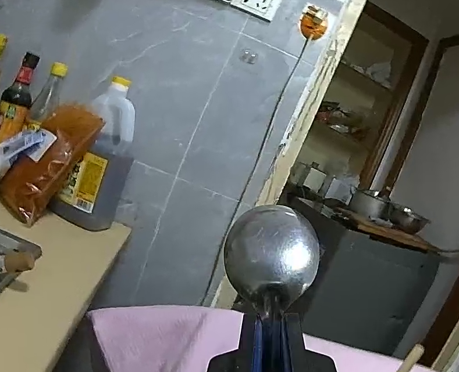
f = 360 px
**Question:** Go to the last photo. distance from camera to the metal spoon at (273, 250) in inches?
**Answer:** Roughly 5.4 in

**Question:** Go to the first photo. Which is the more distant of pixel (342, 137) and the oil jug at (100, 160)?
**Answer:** Pixel (342, 137)

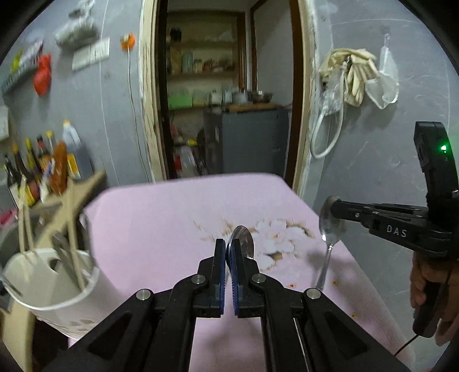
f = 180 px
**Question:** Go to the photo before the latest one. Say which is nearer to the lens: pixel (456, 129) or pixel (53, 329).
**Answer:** Pixel (53, 329)

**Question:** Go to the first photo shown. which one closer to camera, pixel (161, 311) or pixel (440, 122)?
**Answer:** Pixel (161, 311)

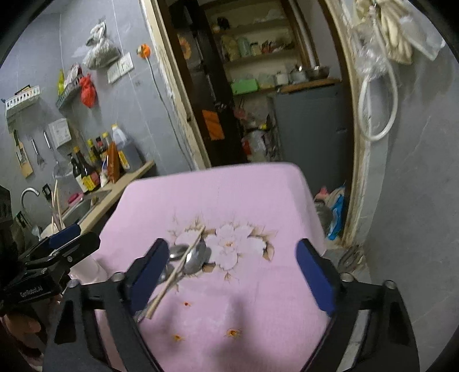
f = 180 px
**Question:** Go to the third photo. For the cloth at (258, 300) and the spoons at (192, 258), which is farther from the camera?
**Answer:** The spoons

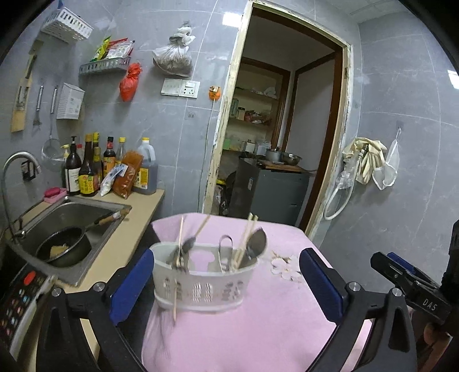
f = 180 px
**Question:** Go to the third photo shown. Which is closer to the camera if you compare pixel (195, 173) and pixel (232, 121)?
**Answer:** Pixel (195, 173)

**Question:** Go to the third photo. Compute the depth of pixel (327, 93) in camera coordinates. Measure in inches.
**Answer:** Roughly 30.0 in

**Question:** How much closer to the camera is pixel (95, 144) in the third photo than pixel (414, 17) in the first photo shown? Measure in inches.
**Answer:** 41.4 in

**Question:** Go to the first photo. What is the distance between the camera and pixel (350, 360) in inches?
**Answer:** Roughly 16.5 in

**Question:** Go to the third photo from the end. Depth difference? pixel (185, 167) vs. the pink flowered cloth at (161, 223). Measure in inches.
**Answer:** Roughly 49.3 in

